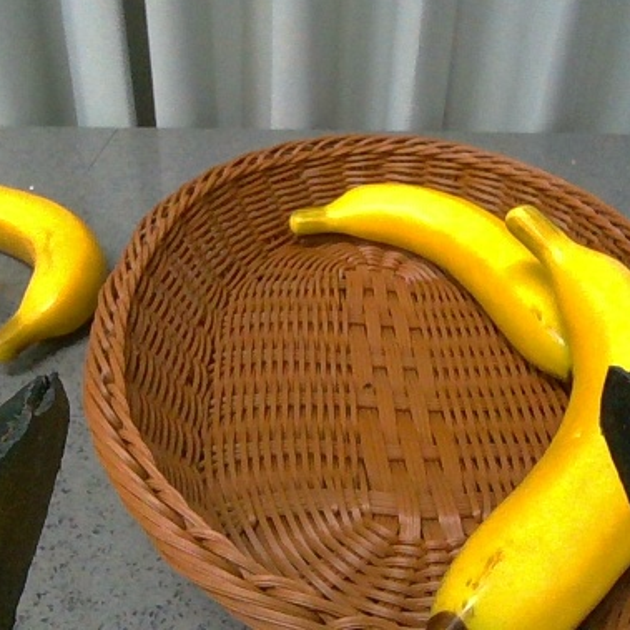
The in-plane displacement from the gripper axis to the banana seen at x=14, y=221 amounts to 159 millimetres to the left and 122 millimetres down.
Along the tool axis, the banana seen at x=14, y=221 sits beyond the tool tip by 277 millimetres.
